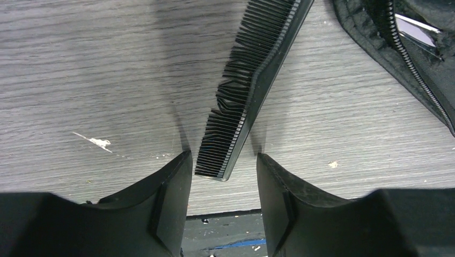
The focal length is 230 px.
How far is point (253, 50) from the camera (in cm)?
10.3
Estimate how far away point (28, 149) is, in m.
0.137
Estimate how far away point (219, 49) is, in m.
0.103
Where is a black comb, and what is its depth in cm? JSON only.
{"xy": [273, 17], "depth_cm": 9.4}
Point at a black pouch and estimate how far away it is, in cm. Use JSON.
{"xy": [402, 29], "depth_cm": 9.1}
